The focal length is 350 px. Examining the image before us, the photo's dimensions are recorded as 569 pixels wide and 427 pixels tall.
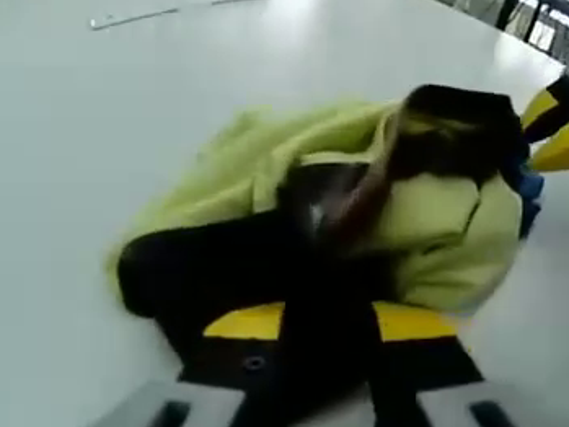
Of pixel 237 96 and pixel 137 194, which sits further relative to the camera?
pixel 237 96

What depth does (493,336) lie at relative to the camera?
0.474ft

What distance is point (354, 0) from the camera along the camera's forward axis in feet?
1.72

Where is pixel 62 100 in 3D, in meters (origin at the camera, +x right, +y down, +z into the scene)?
(-0.199, -0.089, 0.244)

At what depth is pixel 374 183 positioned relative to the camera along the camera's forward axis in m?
0.13

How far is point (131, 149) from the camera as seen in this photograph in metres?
0.21

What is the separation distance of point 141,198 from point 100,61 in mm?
209

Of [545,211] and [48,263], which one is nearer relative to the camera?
[48,263]

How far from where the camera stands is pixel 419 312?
0.345ft

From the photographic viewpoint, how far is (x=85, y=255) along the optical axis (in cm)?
15.8

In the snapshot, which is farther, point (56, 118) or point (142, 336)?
point (56, 118)

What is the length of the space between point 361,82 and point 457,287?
0.731 ft

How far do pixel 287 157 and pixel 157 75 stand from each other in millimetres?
194

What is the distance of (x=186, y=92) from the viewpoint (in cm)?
26.4

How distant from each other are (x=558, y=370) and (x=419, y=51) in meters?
0.40

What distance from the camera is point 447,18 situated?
543 millimetres

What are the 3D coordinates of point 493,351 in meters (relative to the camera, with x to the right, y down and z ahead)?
(0.100, 0.074, 0.139)
